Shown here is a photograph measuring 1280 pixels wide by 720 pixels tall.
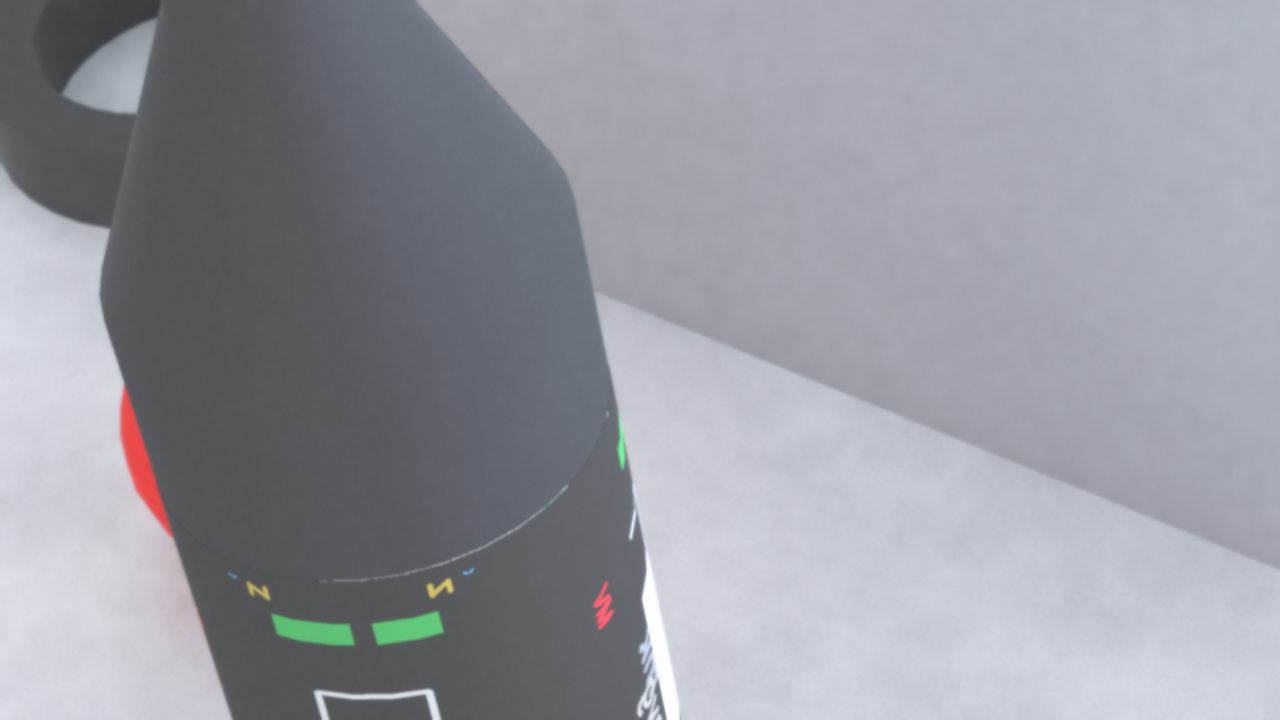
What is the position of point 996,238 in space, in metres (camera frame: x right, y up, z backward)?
(0.072, 0.025, -0.743)

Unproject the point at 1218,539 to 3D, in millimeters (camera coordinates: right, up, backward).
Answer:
(119, -37, -758)

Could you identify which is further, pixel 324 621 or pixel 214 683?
pixel 214 683

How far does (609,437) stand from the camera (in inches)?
23.36

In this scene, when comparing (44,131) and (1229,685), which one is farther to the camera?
(44,131)

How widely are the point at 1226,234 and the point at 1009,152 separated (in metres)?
0.049

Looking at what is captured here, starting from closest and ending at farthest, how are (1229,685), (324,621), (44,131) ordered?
(324,621)
(1229,685)
(44,131)

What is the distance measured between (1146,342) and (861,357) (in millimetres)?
83

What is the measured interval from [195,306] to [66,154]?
1.114 feet

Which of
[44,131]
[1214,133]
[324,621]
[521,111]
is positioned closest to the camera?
[324,621]

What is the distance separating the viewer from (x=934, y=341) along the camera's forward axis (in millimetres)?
778

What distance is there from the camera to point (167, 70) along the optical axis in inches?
21.31

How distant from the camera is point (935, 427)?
796mm

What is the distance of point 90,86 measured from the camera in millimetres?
936

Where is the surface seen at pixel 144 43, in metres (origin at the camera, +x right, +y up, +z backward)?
(-0.127, 0.081, -0.946)

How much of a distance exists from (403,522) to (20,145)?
0.352 metres

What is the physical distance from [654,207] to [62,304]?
6.06 inches

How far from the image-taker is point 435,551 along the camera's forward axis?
571 mm

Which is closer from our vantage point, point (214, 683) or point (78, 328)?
point (214, 683)

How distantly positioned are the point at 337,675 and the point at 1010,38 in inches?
7.86

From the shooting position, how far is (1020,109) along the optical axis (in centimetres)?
71.4

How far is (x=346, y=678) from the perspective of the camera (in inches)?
23.16

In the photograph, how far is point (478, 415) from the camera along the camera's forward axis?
0.559m
